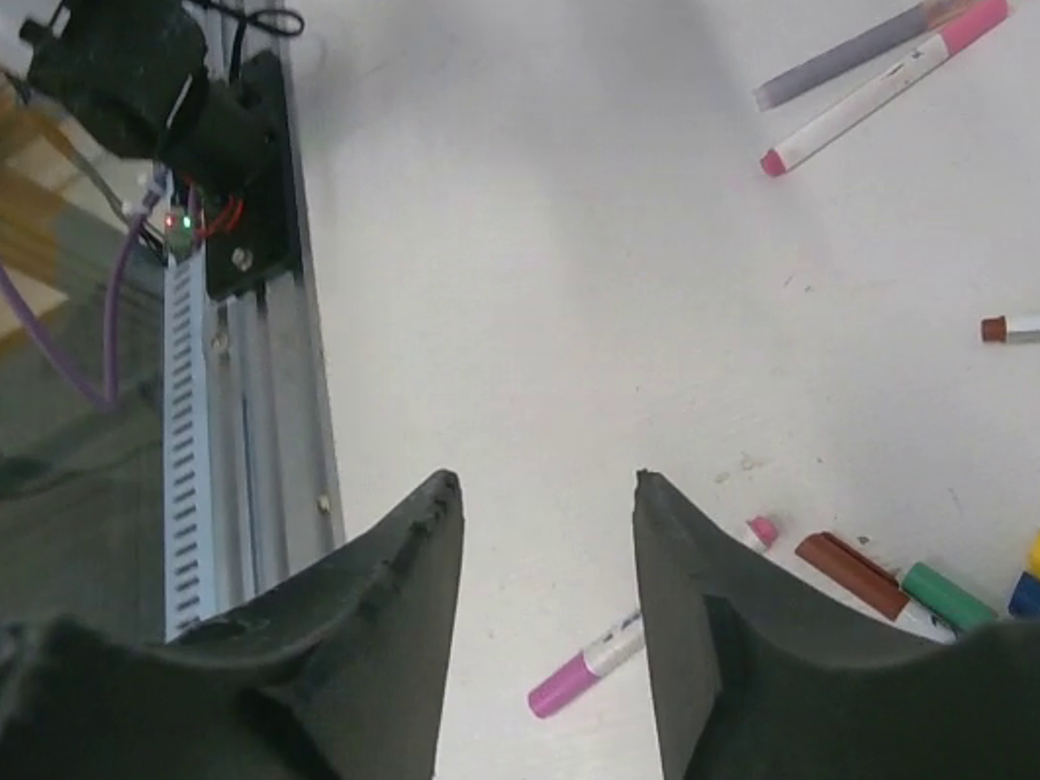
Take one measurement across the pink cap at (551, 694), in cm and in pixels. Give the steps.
Real size ≈ 2.9 cm
Opposite edges: (531, 710), (586, 669)
Apparent size = sqrt((586 - 531)^2 + (710 - 669)^2) = 69 px
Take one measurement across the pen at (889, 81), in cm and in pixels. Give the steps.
Real size ≈ 12.5 cm
Opposite edges: (764, 170), (1006, 0)
Apparent size = sqrt((1006 - 764)^2 + (170 - 0)^2) = 296 px
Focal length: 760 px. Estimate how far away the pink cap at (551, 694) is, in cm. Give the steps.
Depth = focal length * real size / apparent size = 760 * 2.9 / 69 = 31.9 cm
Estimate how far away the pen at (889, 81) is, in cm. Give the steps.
Depth = focal length * real size / apparent size = 760 * 12.5 / 296 = 32.1 cm
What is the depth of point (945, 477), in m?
0.286
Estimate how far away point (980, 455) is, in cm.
28.3
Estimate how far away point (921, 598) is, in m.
0.268
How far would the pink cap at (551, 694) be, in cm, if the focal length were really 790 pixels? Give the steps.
Depth = focal length * real size / apparent size = 790 * 2.9 / 69 = 33.2 cm
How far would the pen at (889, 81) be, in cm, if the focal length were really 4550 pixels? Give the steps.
Depth = focal length * real size / apparent size = 4550 * 12.5 / 296 = 192.1 cm
